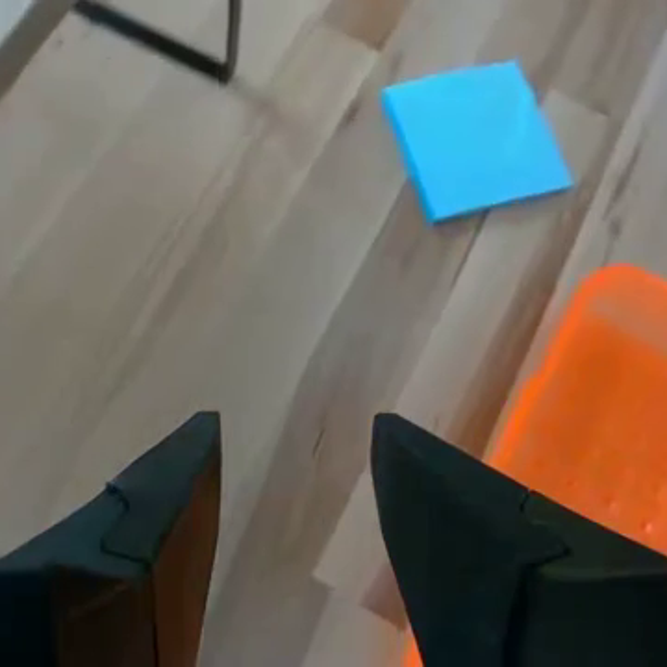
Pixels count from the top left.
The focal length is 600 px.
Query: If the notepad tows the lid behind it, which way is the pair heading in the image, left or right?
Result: Left.
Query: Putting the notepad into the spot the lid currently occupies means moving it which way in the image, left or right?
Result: Right.
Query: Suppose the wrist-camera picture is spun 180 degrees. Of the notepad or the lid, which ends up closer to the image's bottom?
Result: The notepad.
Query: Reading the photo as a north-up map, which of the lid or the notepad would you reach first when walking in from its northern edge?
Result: The notepad.
